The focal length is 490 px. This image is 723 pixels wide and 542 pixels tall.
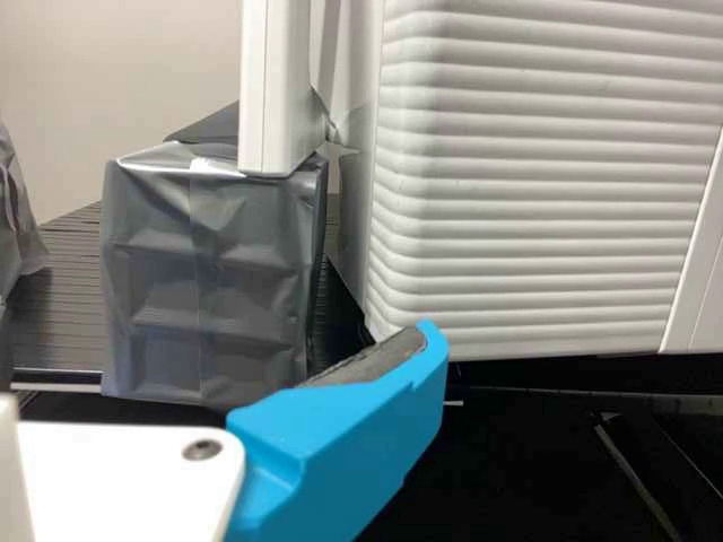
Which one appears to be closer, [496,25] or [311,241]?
[496,25]

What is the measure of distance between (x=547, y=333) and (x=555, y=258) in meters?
0.03

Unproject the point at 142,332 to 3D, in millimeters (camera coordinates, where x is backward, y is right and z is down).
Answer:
(-222, -97, 27)

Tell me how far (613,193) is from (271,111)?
0.13m

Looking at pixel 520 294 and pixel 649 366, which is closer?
pixel 520 294

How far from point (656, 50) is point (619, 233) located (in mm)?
67

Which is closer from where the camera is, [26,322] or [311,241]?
[311,241]

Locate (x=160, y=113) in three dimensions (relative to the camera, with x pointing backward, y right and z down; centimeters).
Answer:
(-70.4, -28.3, -22.5)

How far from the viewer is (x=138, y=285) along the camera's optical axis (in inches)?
8.39

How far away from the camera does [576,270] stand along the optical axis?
0.20 meters

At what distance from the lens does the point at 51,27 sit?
674mm

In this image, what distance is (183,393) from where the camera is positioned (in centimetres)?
23.3

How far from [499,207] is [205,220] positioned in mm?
117

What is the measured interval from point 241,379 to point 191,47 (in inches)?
23.39

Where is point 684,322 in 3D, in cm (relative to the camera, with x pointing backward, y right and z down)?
(-21.8, 14.1, 2.2)

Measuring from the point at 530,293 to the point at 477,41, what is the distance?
9.7 centimetres

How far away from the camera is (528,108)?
0.18m

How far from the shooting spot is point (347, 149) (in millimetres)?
266

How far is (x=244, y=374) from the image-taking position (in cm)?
22.9

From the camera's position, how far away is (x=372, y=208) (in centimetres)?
21.6

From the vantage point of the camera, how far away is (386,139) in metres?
0.20

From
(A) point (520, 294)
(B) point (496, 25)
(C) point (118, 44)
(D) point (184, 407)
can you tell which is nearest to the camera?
(B) point (496, 25)

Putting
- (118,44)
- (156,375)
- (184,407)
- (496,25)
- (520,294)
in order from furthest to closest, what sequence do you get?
(118,44) > (184,407) > (156,375) > (520,294) > (496,25)
